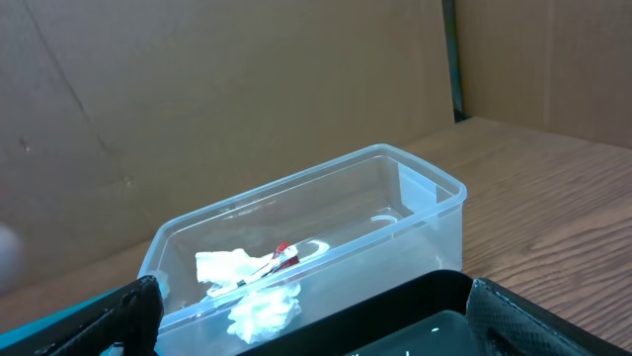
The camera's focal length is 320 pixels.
Query: From where the camera is, is the spot at pixel <408, 59> the more distant one compared to the spot at pixel <431, 279>? Write 1 for yes and 0 for no.
Result: 1
Query: Please compute the straight-line distance between the spot at pixel <514, 236> and the spot at pixel <236, 187>. Use a full sentence.
Result: A straight line from the spot at pixel <514, 236> to the spot at pixel <236, 187> would be 18.1 in long.
Query: Distance, the spot at pixel <453, 277> to the spot at pixel <359, 53>? Use a full sentence.
Result: Measured in 3D, the distance from the spot at pixel <453, 277> to the spot at pixel <359, 53> is 17.9 in.
Query: How much distance separates the camera from the spot at pixel <173, 72>? Use a full sentence.
Result: From where the picture was taken, the spot at pixel <173, 72> is about 20.7 in away.
Query: In three-dimensional space, how far apart are the spot at pixel <173, 72> and the spot at pixel <408, 59>? Use a full sentence.
Result: In the real scene, the spot at pixel <173, 72> and the spot at pixel <408, 59> are separated by 17.1 in, point to point.
Query: Distance to the spot at pixel <359, 53> exceeds distance to the spot at pixel <453, 277> by how much? Use a full sentence.
Result: The additional distance from the camera to the spot at pixel <359, 53>, beyond the spot at pixel <453, 277>, is 12.8 in.
Query: If I'm looking through this camera, how far away is the spot at pixel <514, 236>? Use a full sentence.
Result: The photo places the spot at pixel <514, 236> at a depth of 14.0 in.
